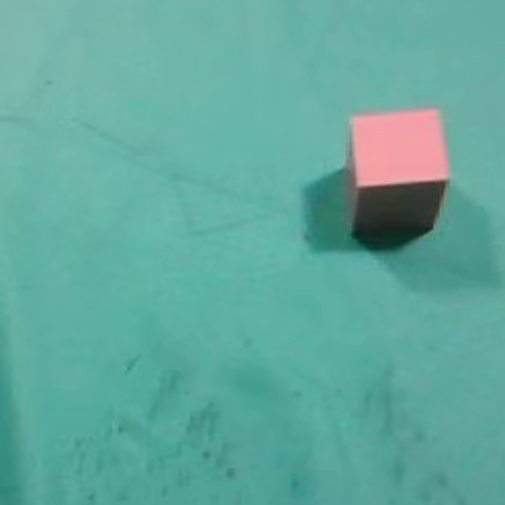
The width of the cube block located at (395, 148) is 34 millimeters.
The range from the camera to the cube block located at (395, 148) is 355 millimeters.
